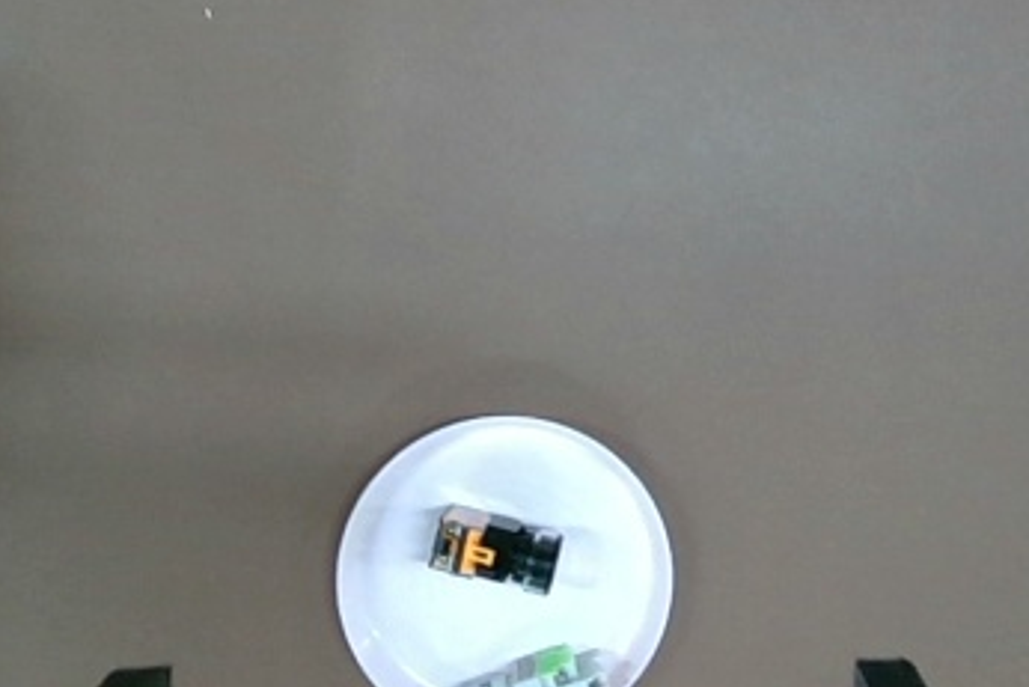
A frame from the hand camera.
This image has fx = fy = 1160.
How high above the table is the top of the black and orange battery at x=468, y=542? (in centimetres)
Around 3.7 cm
